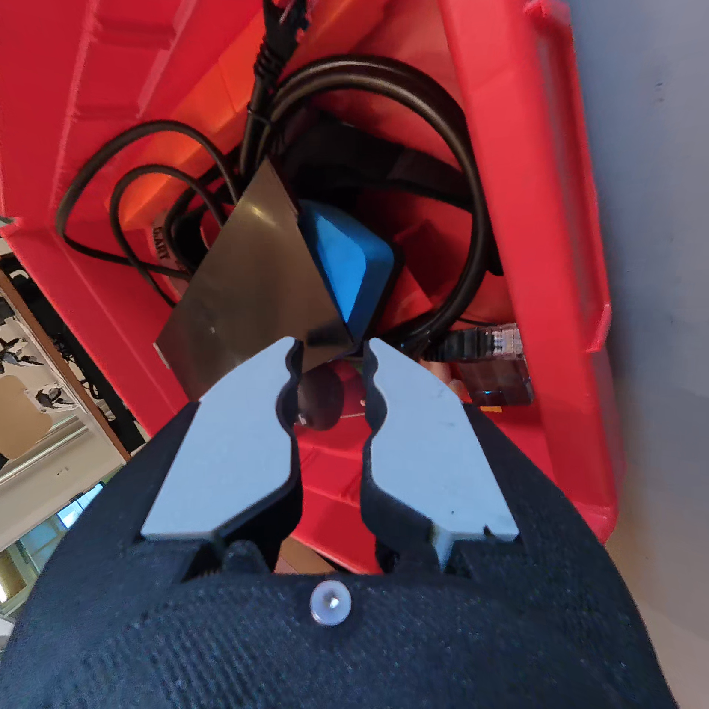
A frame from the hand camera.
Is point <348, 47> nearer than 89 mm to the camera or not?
No.

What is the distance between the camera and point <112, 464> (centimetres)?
420.3 cm.

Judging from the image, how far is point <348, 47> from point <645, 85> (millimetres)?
93 mm.

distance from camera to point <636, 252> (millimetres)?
123 mm.

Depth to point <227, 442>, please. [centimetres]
7.9 cm.

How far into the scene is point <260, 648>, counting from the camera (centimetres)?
4.3 cm.

